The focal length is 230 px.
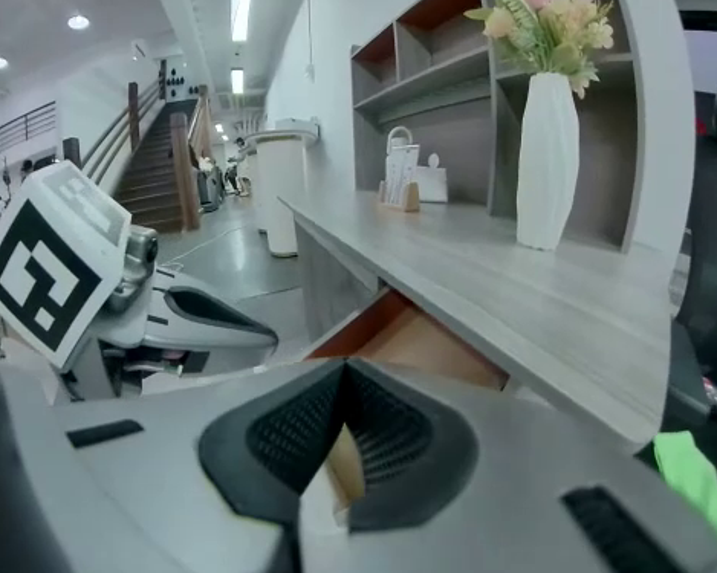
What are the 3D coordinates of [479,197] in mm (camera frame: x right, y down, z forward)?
(324, -225, 545)

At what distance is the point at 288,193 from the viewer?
1.257 metres

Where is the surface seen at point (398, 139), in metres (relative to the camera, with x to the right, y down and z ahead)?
(0.127, -0.443, 0.610)

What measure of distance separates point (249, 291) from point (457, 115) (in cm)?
109.4

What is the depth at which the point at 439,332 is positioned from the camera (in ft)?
0.990

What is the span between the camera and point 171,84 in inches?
125.54

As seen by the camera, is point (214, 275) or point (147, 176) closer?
point (214, 275)

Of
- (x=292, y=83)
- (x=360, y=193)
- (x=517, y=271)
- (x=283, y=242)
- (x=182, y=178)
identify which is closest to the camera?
(x=517, y=271)

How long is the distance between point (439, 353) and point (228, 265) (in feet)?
4.681

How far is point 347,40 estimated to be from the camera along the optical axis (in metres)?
0.793

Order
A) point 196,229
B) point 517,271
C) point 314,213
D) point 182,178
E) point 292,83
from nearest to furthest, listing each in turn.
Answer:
1. point 517,271
2. point 314,213
3. point 292,83
4. point 182,178
5. point 196,229

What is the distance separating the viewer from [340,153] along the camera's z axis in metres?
1.223

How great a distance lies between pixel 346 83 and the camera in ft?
3.094

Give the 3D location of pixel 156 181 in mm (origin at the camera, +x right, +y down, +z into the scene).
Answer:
(-2879, -1385, 2376)

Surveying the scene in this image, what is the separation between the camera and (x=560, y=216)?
0.216 metres

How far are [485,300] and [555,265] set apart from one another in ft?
0.423

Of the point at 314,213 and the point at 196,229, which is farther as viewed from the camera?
the point at 196,229

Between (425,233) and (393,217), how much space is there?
10.6 cm

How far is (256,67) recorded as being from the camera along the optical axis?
2613mm

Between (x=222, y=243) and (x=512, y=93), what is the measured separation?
205.8 centimetres

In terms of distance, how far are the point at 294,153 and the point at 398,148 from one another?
954 mm

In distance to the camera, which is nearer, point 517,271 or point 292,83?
point 517,271

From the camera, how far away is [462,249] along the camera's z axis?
0.252 m
